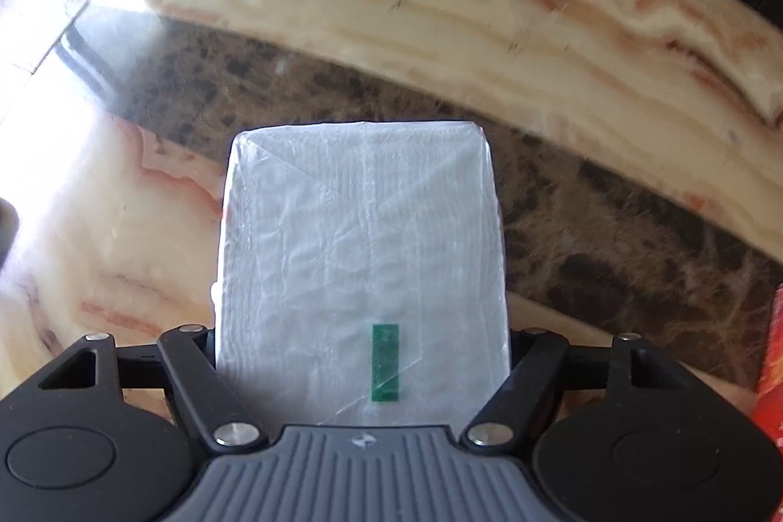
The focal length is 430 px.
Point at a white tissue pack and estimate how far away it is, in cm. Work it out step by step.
Position in the image: (359, 294)
Endpoints: (217, 282), (503, 278)
Span in pixels = √((503 − 217)² + (282 − 278)²) = 286 px
Actual span ≈ 6.9 cm
Distance from the camera = focal length × actual span / span in pixels = 430 × 6.9 / 286 = 10.4 cm
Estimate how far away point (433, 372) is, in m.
0.094
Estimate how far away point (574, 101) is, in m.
0.268
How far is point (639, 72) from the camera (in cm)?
27.2
